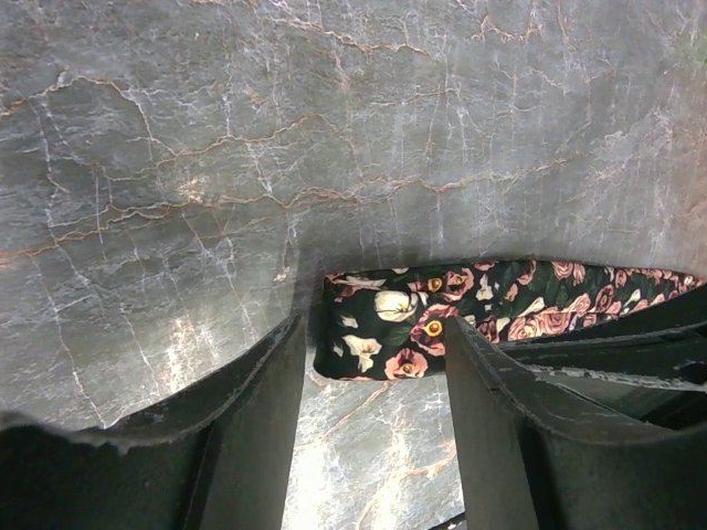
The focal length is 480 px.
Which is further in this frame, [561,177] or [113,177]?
[561,177]

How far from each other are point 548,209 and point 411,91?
122mm

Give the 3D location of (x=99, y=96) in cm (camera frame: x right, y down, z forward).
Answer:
(-6.7, -4.5, 13.0)

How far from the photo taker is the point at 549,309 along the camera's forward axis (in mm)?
275

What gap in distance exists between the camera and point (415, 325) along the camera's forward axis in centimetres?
17.6

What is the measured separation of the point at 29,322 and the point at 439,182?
6.15 inches

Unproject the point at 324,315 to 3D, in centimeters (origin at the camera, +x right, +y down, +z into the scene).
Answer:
(-1.0, 1.8, 17.6)

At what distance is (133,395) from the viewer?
15.7cm

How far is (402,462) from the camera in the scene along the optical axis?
25.0cm

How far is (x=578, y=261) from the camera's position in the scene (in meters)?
0.30

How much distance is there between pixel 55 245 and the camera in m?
0.13

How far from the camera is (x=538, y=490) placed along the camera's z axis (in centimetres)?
6.0

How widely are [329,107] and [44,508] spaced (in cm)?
15.1

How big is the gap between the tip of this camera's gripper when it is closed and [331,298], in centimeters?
2.8

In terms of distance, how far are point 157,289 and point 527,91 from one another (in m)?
0.19

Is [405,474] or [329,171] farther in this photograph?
[405,474]

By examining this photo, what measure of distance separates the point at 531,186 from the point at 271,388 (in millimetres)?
200

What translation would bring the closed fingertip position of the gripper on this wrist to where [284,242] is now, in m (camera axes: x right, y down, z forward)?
(-0.031, -0.027, 0.024)

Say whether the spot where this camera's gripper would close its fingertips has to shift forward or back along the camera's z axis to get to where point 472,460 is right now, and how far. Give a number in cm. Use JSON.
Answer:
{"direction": "back", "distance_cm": 4.6}

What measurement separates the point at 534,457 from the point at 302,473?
0.17m

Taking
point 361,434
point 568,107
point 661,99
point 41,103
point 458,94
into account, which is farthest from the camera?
point 661,99

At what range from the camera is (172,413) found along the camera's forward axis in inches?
3.04

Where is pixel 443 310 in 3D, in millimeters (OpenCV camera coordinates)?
(35, 18, 181)

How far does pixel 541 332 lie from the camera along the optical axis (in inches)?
11.15

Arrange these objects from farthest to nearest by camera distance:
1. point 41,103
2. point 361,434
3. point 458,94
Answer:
point 361,434 > point 458,94 > point 41,103

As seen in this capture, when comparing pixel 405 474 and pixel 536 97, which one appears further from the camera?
pixel 405 474

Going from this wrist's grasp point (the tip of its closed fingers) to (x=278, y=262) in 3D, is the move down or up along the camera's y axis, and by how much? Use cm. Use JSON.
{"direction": "up", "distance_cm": 2.0}
